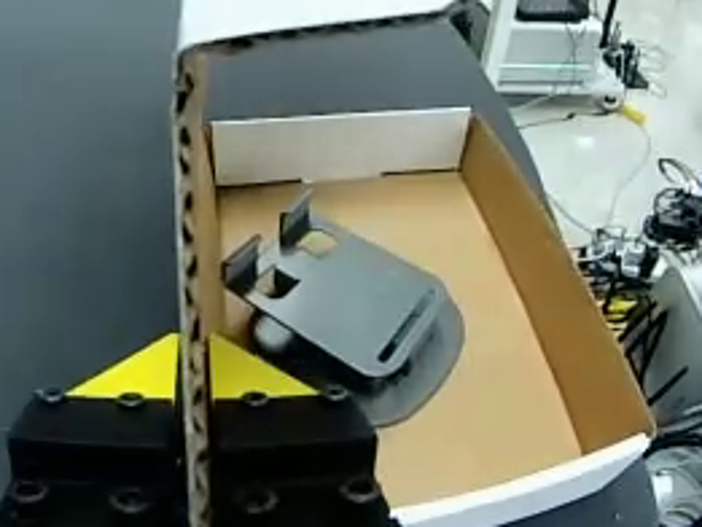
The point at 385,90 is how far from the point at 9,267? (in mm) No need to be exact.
258
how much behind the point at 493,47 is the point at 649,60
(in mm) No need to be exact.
809
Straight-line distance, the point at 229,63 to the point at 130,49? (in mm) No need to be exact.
78
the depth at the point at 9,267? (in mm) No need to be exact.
228
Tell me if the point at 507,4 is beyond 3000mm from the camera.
no
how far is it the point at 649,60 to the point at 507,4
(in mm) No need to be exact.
1382
